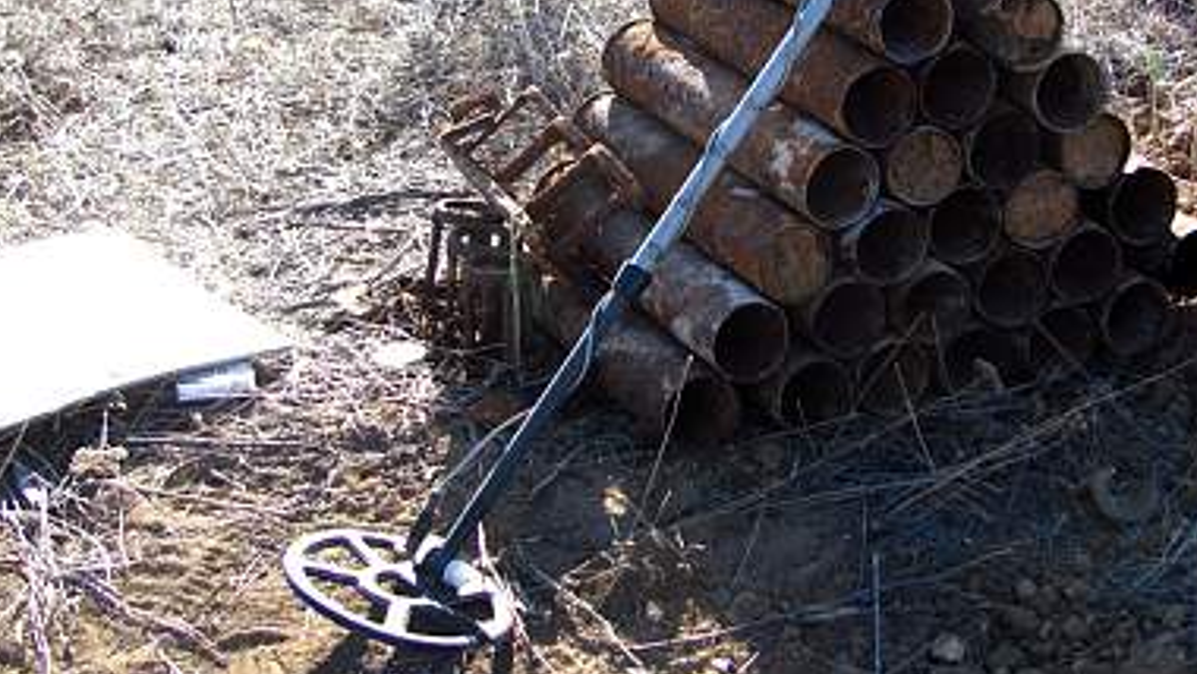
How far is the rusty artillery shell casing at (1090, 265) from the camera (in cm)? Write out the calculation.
Endpoints: (1086, 225), (1086, 303)
Real size ≈ 16.7 cm
Size in pixels = 303 - 225 = 78 px
Focal length ≈ 1680 px
Distance = focal length * real size / size in pixels = 1680 * 16.7 / 78 = 359.7 cm
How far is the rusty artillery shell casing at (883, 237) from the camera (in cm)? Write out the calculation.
Endpoints: (838, 242), (928, 242)
Real size ≈ 17.9 cm
Size in pixels = 928 - 838 = 90 px
Distance = focal length * real size / size in pixels = 1680 * 17.9 / 90 = 334.1 cm
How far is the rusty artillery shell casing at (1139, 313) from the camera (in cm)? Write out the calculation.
Endpoints: (1136, 279), (1136, 355)
Real size ≈ 16.6 cm
Size in pixels = 355 - 279 = 76 px
Distance = focal length * real size / size in pixels = 1680 * 16.6 / 76 = 366.9 cm
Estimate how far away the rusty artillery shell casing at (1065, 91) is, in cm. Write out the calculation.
Endpoints: (1012, 104), (1101, 63)
Real size ≈ 19.6 cm
Size in pixels = sqrt((1101 - 1012)^2 + (104 - 63)^2) = 98 px
Distance = focal length * real size / size in pixels = 1680 * 19.6 / 98 = 336.0 cm
